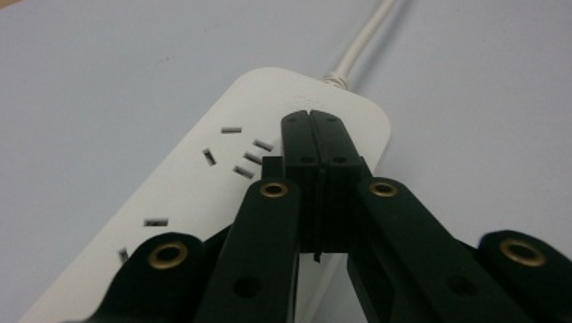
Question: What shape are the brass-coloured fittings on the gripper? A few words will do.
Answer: Round, like small rings

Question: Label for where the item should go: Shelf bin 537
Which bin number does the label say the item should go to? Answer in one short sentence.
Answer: The item should go to shelf bin 537.

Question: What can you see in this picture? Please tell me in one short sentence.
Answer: A white power strip with a cord lies on a pale surface, with a black gripper in front of it.

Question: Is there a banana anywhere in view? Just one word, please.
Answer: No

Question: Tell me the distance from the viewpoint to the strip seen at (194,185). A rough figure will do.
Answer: 11 cm

